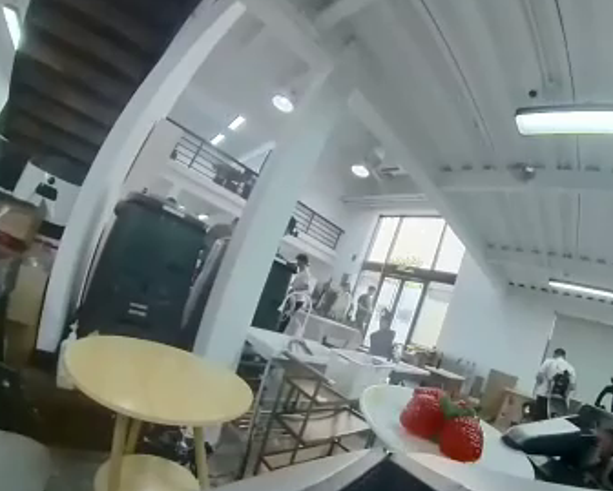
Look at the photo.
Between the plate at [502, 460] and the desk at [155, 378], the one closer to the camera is the plate.
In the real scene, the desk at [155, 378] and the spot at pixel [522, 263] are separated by 13.9 feet, point to point.
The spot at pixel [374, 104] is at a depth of 6.7 feet.
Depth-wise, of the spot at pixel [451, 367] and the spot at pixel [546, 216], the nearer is the spot at pixel [546, 216].
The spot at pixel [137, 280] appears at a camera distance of 4.9 feet.
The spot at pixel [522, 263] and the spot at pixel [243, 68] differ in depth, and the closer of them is the spot at pixel [522, 263].
